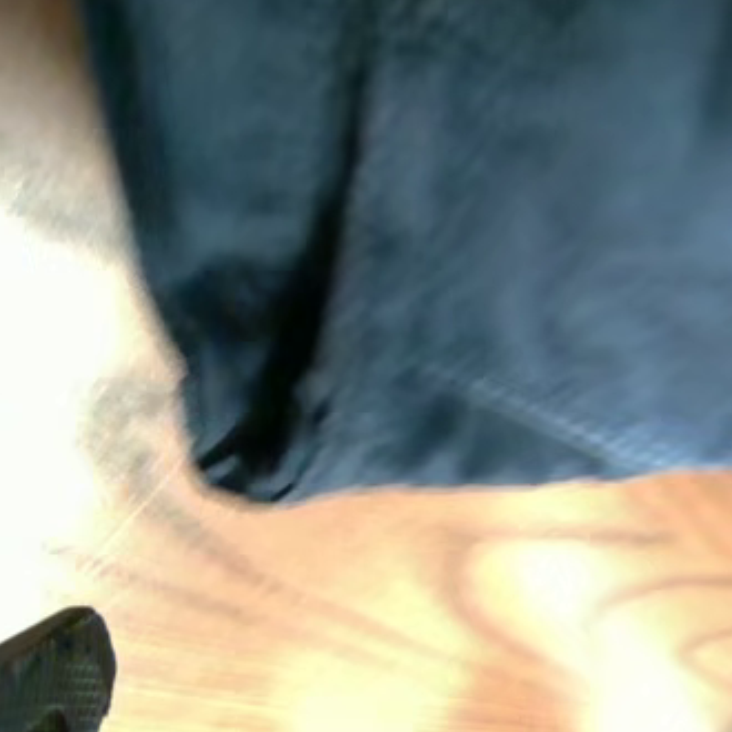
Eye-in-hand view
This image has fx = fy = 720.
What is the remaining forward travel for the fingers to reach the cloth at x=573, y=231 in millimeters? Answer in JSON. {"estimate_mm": 94}
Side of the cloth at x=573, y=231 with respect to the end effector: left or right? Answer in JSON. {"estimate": "right"}
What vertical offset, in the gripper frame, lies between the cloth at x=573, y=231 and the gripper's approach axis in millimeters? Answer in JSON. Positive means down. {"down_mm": -31}
